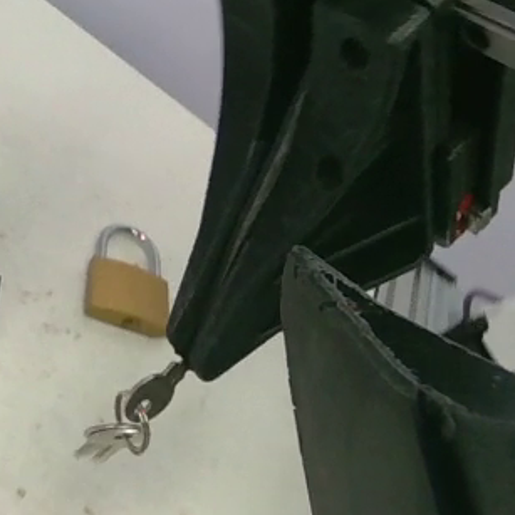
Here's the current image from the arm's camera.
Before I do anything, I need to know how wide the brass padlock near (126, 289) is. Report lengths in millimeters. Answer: Looks like 64 millimeters.
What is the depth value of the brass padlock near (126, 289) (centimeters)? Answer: The depth is 54.9 centimeters.
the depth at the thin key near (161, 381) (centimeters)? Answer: I'd estimate 22.3 centimeters.
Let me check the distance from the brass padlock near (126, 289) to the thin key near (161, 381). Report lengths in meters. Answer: It's about 0.328 meters.
